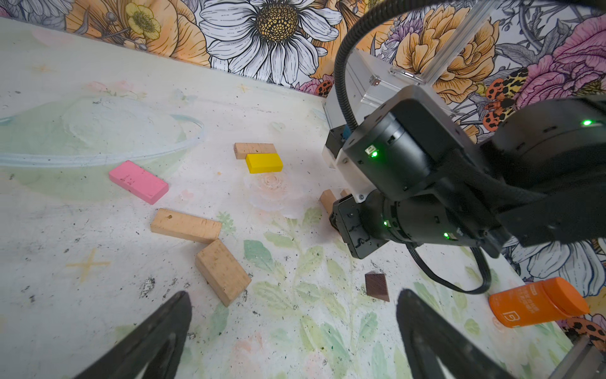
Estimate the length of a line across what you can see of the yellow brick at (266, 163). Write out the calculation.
True size ≈ 6.4 cm
Edges: (247, 163), (282, 163)
Size in pixels = 282 - 247 = 35 px
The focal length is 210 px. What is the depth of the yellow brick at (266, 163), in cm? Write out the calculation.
Depth = focal length × true size / size in pixels = 210 × 6.4 / 35 = 38.4 cm
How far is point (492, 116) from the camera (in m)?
0.611
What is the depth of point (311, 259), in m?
0.313
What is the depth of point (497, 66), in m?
0.604
